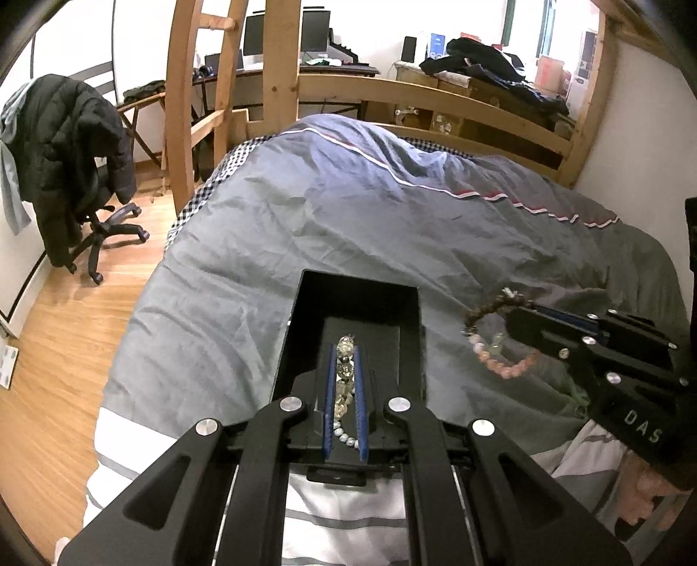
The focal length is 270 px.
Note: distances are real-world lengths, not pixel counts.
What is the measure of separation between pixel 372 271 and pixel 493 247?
223mm

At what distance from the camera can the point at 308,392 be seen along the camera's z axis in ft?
0.286

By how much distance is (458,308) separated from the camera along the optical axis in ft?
1.048

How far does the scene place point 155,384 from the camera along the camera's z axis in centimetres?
18.0

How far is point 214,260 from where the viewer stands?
0.278 meters

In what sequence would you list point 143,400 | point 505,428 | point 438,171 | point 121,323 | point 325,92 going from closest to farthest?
point 143,400, point 505,428, point 438,171, point 325,92, point 121,323

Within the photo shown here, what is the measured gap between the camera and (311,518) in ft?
0.515

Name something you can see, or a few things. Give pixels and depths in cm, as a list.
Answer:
- box (355, 300): 28.5 cm
- bed (348, 209): 38.3 cm

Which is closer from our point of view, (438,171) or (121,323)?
(438,171)

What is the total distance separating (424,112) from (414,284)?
1.467 meters

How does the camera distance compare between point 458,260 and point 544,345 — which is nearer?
point 544,345

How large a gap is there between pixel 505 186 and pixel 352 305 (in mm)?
488

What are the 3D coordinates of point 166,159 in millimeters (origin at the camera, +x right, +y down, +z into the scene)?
(-1200, -873, 1337)

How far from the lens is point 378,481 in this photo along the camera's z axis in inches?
7.91

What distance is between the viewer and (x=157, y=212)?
128.1 centimetres

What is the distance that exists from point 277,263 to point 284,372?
0.461ft

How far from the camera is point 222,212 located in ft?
1.006

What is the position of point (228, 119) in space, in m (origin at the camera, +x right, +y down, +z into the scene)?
(-0.328, -0.476, 0.589)
